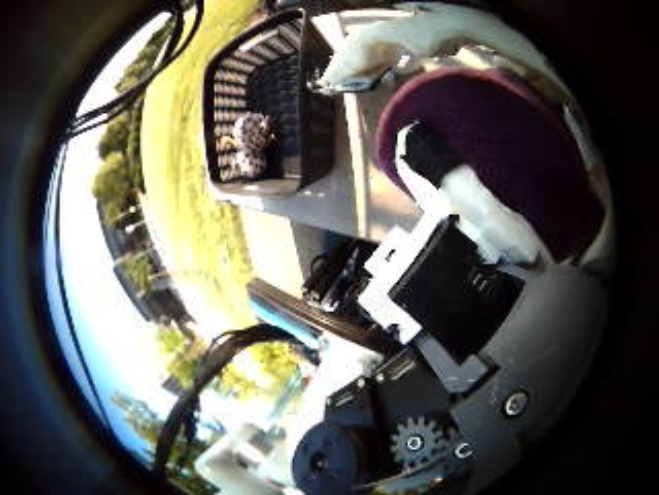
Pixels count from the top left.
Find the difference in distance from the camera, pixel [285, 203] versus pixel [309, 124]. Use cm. 23.6 cm
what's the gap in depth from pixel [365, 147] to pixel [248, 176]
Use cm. 9.4 cm
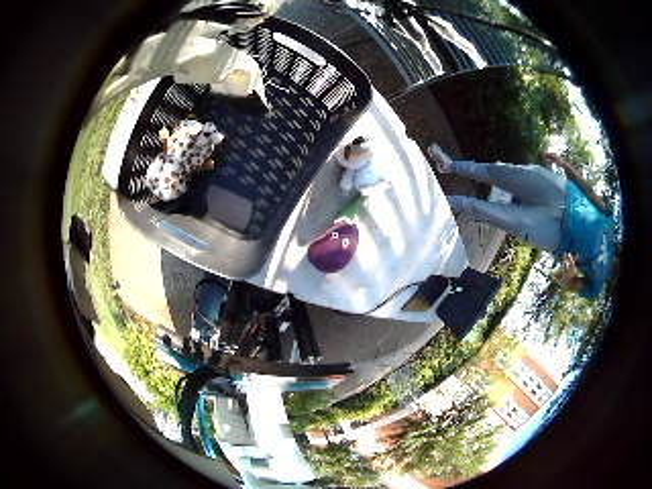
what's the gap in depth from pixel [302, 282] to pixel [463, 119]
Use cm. 46.2 cm
